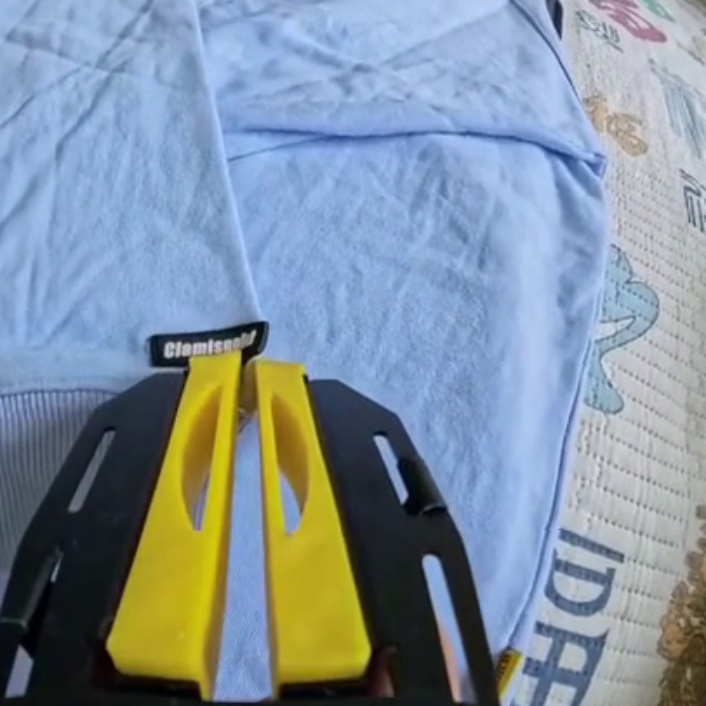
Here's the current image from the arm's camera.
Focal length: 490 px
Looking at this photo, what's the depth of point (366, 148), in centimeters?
35.6 centimeters.

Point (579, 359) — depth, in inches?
13.5 inches.

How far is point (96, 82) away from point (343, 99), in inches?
7.5 inches.

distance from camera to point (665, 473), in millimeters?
341 millimeters.

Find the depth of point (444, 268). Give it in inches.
12.7 inches.

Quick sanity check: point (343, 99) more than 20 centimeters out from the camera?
Yes.

